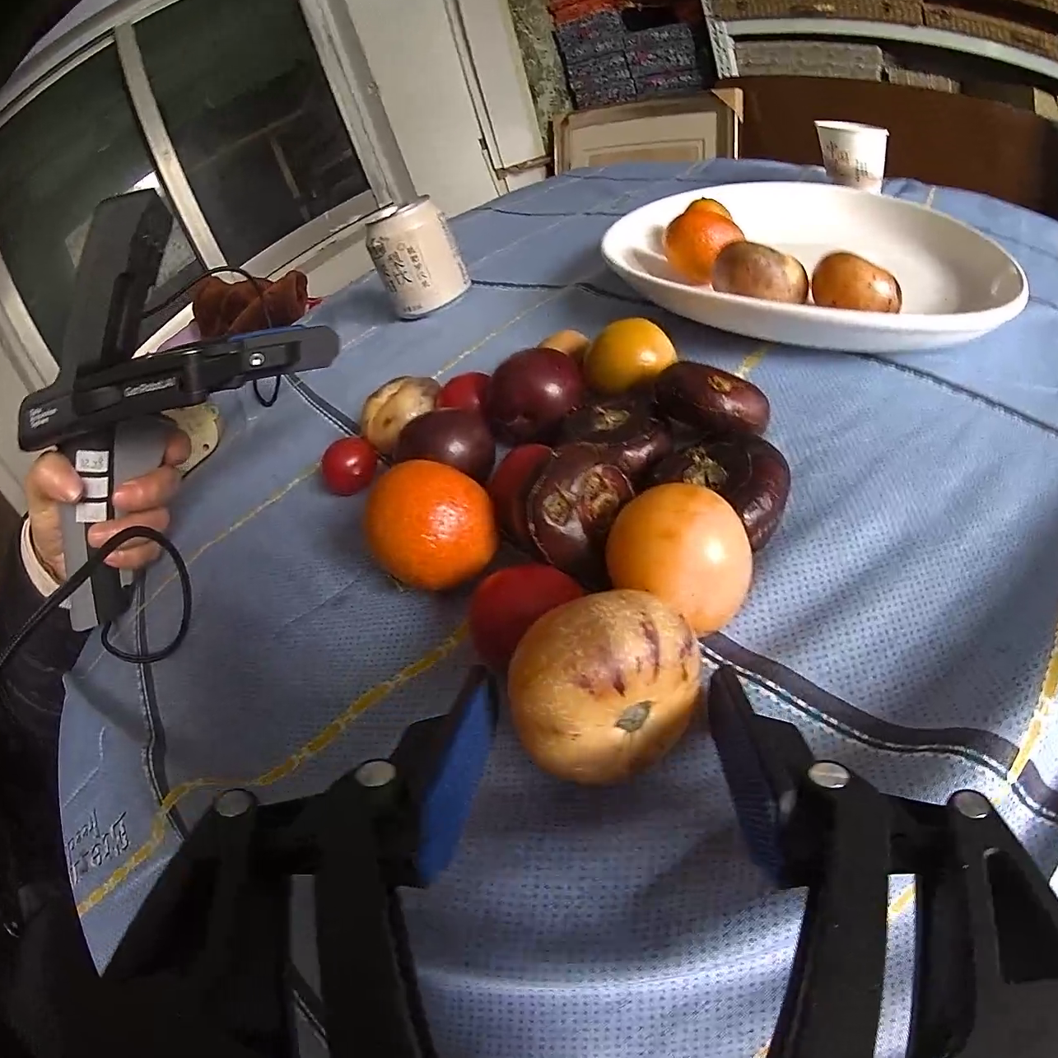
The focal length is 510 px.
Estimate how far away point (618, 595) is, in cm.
10.6
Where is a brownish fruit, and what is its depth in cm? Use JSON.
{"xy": [850, 282], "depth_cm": 17.4}
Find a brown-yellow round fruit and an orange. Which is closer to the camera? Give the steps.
Brown-yellow round fruit: pixel (603, 684), depth ≈ 9.4 cm
Orange: pixel (430, 528), depth ≈ 14.0 cm
Comparison: 9.4 < 14.0
Closer to the camera: brown-yellow round fruit
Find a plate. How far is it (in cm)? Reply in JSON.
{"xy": [965, 286], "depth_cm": 21.7}
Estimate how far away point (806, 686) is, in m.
0.121
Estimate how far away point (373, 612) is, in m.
0.165
